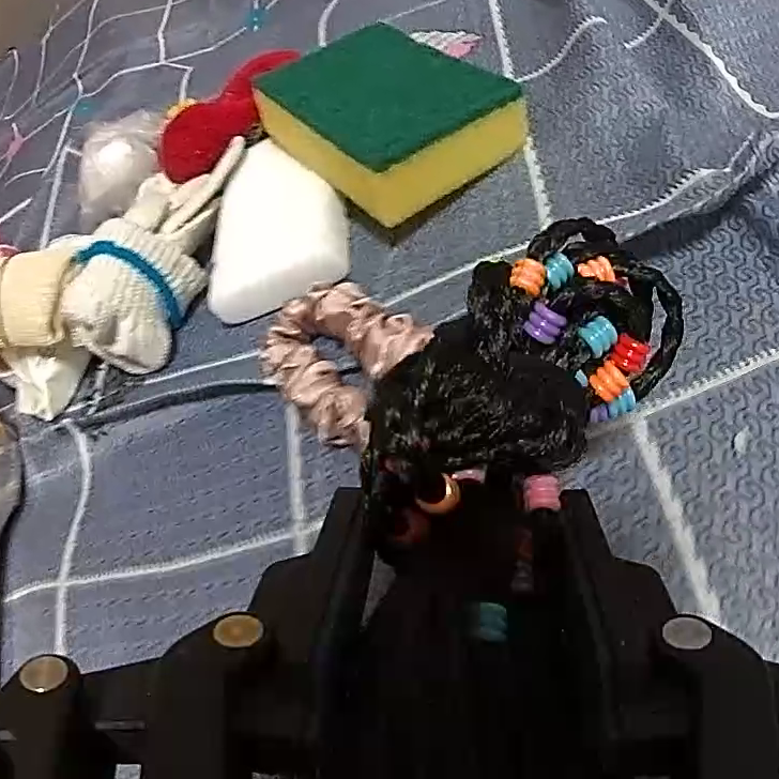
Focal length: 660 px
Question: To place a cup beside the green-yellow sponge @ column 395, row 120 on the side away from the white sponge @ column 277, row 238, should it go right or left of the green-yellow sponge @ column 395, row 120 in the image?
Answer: right

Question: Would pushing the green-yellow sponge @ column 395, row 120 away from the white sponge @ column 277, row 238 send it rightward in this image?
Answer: yes

